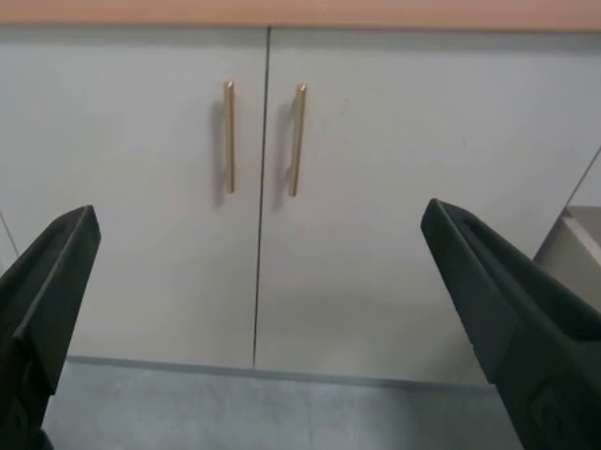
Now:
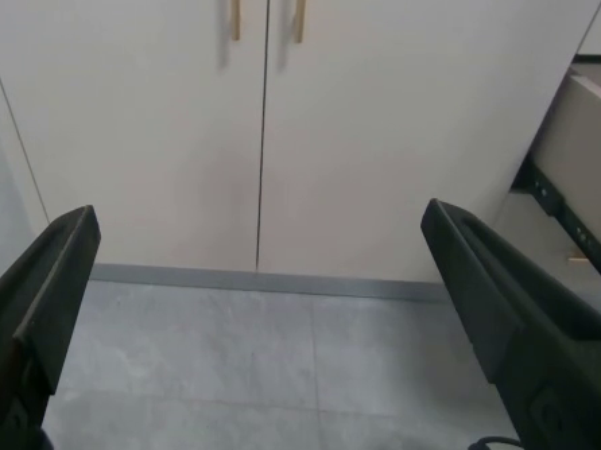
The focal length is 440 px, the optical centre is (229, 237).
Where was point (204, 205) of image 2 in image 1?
[201, 315]
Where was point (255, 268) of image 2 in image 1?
[251, 366]
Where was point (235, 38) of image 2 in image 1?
[230, 190]
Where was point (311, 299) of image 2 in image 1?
[309, 386]
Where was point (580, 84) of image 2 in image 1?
[573, 235]
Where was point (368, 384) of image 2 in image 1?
out of view
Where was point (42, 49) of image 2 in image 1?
[38, 188]
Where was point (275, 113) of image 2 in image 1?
[271, 245]
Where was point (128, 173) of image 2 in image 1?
[125, 288]
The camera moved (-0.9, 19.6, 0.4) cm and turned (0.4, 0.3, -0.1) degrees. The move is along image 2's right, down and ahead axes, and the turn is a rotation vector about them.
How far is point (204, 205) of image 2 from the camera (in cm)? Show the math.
Same point in image 1: (201, 315)
Lens distortion: small
With the camera's turn undone = (201, 315) rotated by (-0.4, -0.3, 0.1) degrees = (199, 318)
Parallax in y = 318 - 205 = 113 px
Pixels from centre = 318 - 237 = 81 px
Depth = (focal length * move down - pixels from centre * move ahead) / parallax = (440 * 19.6 - 81 * 0.4) / 113 = (8624 - 32.4) / 113 = 8591.6 / 113 = 76.0 cm
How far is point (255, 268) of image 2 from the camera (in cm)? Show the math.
Same point in image 1: (251, 366)
Lens distortion: small
With the camera's turn undone = (251, 366) rotated by (-0.4, -0.3, 0.1) degrees = (249, 369)
Parallax in y = 369 - 268 = 101 px
Pixels from centre = 369 - 237 = 132 px
Depth = (focal length * move down - pixels from centre * move ahead) / parallax = (440 * 19.6 - 132 * 0.4) / 101 = (8624 - 52.8) / 101 = 8571.2 / 101 = 84.9 cm
